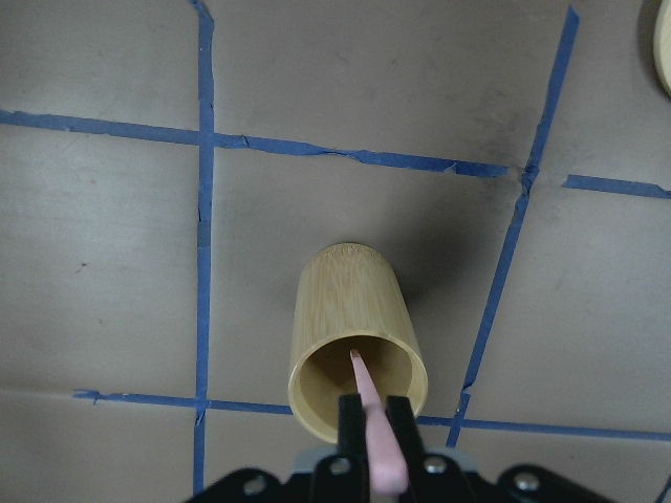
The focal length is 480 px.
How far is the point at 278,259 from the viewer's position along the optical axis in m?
0.38

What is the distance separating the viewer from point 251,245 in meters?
0.38

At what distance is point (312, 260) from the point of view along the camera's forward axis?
1.232 ft

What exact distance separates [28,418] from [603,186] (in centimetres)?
52.8

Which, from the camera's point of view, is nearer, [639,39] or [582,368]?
[639,39]

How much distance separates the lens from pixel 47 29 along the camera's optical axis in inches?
12.25

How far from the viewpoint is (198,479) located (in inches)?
18.63

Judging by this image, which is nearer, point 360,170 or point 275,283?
point 360,170

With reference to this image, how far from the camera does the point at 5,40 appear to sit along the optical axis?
0.31 m

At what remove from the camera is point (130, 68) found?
0.32m

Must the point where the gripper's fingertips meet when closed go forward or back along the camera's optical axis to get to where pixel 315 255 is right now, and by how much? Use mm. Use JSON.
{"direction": "forward", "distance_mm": 220}

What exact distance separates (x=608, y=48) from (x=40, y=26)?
1.229 feet

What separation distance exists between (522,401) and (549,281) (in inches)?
4.90

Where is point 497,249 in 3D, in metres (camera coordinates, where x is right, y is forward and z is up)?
(0.123, 0.382, -0.001)

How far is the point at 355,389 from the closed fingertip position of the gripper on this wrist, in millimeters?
181

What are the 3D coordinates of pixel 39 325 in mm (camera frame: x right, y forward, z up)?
(-250, 399, -64)

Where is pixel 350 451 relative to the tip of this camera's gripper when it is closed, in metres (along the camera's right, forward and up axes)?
(-0.009, -0.037, 0.009)

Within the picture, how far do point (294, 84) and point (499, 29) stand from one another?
140 millimetres

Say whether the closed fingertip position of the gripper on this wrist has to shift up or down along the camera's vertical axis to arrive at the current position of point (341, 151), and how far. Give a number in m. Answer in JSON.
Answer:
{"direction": "up", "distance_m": 0.130}

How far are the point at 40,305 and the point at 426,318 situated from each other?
1.035ft

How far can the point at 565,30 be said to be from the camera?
1.048 ft

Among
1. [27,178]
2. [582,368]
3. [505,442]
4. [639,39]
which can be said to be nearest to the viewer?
[639,39]

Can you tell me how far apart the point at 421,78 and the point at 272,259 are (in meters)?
0.17

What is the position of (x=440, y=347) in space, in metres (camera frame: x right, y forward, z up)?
(0.085, 0.417, -0.085)

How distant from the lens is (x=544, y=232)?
1.236 ft

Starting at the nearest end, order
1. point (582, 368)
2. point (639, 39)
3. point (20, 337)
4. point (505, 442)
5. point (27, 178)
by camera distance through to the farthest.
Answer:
point (639, 39)
point (27, 178)
point (20, 337)
point (582, 368)
point (505, 442)

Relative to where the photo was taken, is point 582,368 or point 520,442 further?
point 520,442
